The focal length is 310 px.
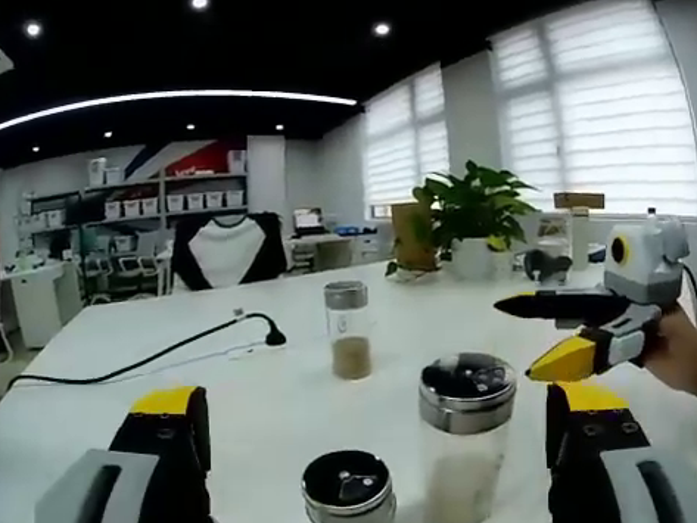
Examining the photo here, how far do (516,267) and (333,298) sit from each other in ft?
2.915

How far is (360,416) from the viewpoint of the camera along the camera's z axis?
306 mm

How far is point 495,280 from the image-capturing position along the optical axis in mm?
854

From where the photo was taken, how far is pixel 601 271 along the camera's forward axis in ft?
2.585

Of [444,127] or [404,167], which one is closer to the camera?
[444,127]

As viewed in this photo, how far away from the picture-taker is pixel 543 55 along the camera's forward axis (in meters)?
1.774

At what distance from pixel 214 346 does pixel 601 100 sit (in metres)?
2.625

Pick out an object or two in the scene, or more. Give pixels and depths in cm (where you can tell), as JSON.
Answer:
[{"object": "short lidded jar", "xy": [348, 491], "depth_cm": 11.3}, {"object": "black cable", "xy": [277, 338]}, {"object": "white table", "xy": [267, 411], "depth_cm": 32.0}, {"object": "dark-topped metal lid", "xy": [467, 386], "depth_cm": 13.9}, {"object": "potted plant", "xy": [473, 214], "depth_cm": 85.6}]

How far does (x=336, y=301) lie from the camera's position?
37.6 cm

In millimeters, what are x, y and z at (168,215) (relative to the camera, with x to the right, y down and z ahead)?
(-2817, -681, 4228)

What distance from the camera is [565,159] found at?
186.7cm

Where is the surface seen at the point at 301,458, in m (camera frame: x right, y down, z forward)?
(-0.047, 0.180, 0.241)

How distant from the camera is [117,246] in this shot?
3.911 metres

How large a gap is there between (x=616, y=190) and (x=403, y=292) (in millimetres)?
1952

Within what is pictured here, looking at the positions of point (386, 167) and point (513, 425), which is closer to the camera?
point (513, 425)

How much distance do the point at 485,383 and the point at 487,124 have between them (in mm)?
2899

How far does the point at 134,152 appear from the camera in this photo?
4.128m
